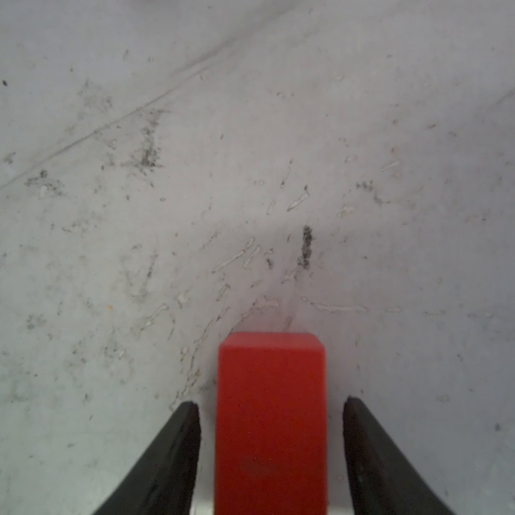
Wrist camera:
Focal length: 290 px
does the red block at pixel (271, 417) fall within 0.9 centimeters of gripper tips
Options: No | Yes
No
